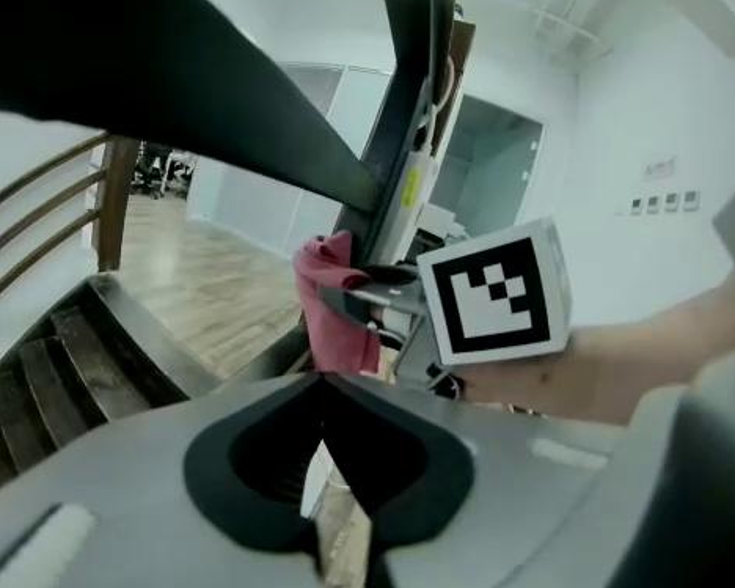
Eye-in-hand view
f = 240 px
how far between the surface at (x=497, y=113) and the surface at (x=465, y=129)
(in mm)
Roughly 354 mm.
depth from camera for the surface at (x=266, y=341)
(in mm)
It's 1071 mm away.
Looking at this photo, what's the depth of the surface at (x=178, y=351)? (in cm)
73.1 cm, roughly.
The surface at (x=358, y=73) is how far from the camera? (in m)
Approximately 1.818 m.
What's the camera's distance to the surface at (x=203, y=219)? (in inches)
Its depth is about 92.5 in.
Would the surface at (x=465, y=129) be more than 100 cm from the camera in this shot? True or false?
True.
